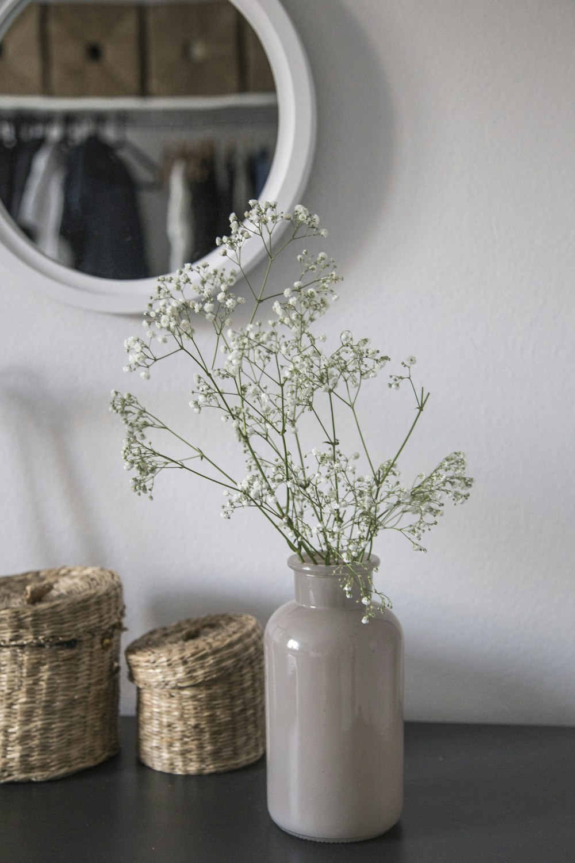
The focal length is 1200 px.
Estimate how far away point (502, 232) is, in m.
1.06
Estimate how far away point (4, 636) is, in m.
0.95
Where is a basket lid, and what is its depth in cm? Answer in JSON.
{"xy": [193, 650], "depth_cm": 97.6}
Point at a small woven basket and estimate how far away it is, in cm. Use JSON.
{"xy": [200, 694], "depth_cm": 97.9}
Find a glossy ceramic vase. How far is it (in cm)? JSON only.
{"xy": [332, 713], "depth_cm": 87.5}
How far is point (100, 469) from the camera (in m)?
1.12
